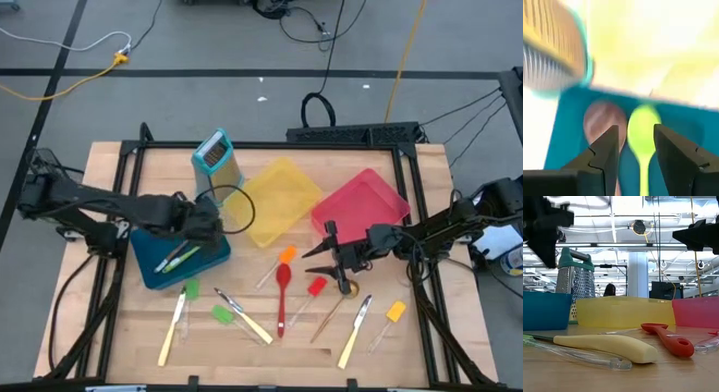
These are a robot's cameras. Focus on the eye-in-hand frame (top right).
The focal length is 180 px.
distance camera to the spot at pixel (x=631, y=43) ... 261 millimetres
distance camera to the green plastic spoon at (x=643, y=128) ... 227 millimetres
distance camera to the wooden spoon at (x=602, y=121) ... 234 millimetres
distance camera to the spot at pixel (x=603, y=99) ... 240 millimetres
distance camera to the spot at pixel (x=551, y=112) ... 277 millimetres
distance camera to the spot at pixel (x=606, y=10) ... 274 millimetres
